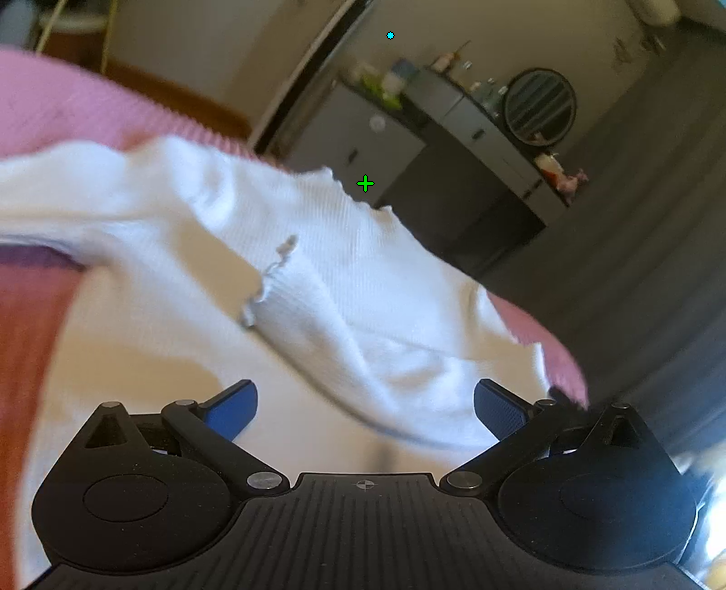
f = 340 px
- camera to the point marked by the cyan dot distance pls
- 4 ft
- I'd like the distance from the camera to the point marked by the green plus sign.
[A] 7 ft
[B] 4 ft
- B
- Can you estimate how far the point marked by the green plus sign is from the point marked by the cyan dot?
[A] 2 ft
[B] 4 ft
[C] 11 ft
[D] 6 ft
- A
